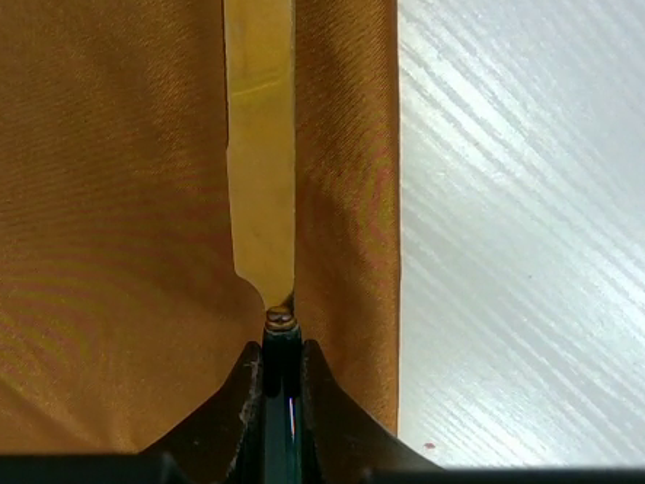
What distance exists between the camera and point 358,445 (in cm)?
7.9

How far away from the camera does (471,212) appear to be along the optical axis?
0.162m

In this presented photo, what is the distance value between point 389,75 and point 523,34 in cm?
3.6

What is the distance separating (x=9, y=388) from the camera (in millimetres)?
154

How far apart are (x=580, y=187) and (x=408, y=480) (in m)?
0.151

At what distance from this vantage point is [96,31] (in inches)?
5.07

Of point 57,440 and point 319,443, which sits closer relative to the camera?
point 319,443

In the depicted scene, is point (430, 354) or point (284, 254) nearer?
point (284, 254)

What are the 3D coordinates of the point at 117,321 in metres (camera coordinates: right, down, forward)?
(-0.057, 0.022, 0.153)

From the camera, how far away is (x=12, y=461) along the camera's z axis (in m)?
0.032

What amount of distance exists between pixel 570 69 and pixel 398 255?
0.213 feet

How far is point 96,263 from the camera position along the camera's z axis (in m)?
0.147

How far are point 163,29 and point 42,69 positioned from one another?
29mm

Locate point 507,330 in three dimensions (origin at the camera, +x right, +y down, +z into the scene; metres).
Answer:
(0.057, 0.027, 0.178)

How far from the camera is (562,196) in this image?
16.5 centimetres

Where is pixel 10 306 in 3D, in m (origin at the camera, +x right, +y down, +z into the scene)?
(-0.084, 0.017, 0.147)

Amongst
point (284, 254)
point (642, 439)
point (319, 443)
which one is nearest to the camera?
point (319, 443)

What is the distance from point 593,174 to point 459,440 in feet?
0.308

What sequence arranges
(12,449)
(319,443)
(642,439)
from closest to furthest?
(319,443)
(12,449)
(642,439)

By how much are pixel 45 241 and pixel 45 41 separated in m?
0.048

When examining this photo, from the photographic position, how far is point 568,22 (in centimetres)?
14.8

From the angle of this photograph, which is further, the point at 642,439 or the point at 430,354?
the point at 642,439

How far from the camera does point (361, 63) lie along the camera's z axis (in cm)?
13.9
